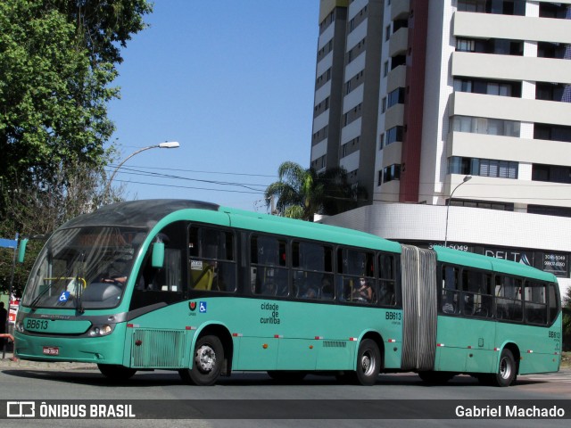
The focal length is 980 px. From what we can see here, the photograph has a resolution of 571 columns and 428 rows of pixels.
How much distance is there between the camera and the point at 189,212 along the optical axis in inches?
638

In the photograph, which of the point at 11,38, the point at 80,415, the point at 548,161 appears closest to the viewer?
the point at 80,415

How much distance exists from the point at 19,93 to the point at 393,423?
20850 mm

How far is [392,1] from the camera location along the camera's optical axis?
63.4m

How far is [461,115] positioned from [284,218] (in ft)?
128

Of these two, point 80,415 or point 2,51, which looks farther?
point 2,51

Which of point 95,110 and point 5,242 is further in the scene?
point 95,110

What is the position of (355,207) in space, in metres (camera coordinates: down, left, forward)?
(-0.46, -4.78, 66.69)

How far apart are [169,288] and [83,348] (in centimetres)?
173

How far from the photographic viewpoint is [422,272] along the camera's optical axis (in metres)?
21.9

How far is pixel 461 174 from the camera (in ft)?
182

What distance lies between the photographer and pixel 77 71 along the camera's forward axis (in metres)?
32.2

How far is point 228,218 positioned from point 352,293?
3912mm

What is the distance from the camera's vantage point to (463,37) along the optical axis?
56.4 meters

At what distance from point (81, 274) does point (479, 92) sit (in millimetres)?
44456

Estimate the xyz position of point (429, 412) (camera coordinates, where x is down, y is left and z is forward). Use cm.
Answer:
(281, -204, 1384)

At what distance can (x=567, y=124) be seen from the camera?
56594 millimetres

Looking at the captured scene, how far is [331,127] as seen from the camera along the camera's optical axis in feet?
256

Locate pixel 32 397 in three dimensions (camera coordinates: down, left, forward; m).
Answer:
(2.27, 3.13, 12.08)

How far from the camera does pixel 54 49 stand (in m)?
30.6

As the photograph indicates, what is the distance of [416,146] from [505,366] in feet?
115

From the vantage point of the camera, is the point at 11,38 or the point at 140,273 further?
the point at 11,38

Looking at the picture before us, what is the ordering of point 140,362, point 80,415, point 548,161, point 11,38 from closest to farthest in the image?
point 80,415 → point 140,362 → point 11,38 → point 548,161
